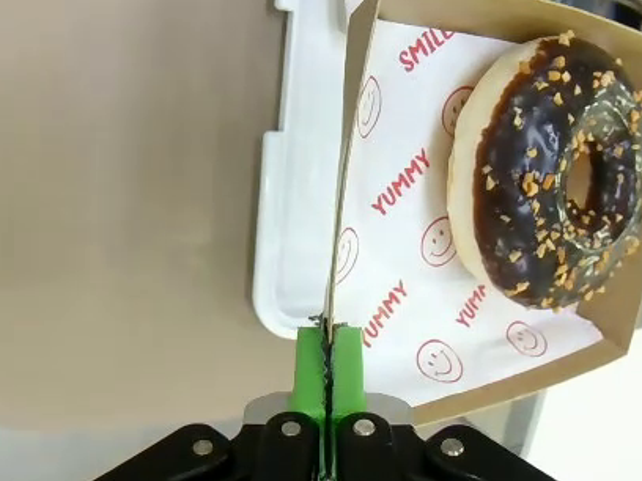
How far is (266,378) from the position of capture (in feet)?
1.714

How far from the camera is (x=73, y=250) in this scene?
16.65 inches

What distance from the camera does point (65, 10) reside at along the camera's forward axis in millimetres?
376

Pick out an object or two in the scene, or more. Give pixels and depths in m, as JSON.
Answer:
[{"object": "chocolate donut", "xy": [556, 173], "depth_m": 0.158}]

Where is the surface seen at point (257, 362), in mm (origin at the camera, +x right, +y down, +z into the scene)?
(-58, 112, 515)

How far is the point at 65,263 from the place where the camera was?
0.422m

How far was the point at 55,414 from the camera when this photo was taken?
447 millimetres

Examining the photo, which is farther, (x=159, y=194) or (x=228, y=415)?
(x=228, y=415)

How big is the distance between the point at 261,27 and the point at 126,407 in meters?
0.347

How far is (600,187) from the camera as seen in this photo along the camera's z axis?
16.9 cm

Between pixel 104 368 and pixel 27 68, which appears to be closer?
pixel 27 68

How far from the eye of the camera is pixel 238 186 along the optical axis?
0.469 metres

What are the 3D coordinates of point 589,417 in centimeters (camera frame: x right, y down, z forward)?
(42.9, 28.9, 82.1)

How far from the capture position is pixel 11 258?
15.87 inches

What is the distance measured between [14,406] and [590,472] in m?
0.899

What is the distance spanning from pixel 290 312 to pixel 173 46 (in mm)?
245

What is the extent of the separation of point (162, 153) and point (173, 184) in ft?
0.089

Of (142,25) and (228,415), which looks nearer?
(142,25)
